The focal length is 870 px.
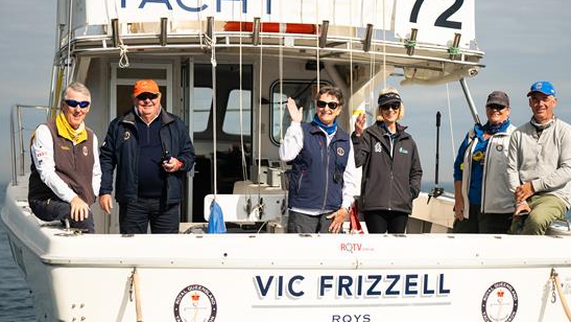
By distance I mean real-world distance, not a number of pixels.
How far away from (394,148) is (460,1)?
2.07 metres

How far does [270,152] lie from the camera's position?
9.29m

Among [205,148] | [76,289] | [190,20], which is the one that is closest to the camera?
[76,289]

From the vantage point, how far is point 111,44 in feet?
24.2

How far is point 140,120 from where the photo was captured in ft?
20.2

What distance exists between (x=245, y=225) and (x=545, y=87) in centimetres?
350

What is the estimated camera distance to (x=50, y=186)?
18.6 feet

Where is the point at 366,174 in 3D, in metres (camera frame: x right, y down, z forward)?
(0.61, 0.10, 6.49)

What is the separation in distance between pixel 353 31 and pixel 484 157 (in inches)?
82.4

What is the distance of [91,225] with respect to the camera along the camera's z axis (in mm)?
5760

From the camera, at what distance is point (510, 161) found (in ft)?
19.9

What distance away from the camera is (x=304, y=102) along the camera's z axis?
9.31 m

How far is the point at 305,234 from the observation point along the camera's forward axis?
5.26m

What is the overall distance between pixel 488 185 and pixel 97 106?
163 inches

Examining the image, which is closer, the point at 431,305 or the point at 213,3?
the point at 431,305

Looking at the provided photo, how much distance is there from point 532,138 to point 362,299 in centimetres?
182

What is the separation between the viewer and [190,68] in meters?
8.63

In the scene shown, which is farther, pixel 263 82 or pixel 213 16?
pixel 263 82

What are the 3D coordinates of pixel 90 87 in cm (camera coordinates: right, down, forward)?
(-193, -73, 866)

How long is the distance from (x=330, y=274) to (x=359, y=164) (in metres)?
1.52

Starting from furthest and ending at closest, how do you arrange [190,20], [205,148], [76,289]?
1. [205,148]
2. [190,20]
3. [76,289]

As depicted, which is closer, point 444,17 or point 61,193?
point 61,193

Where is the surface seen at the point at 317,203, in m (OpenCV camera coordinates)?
(0.22, 0.29, 5.94)
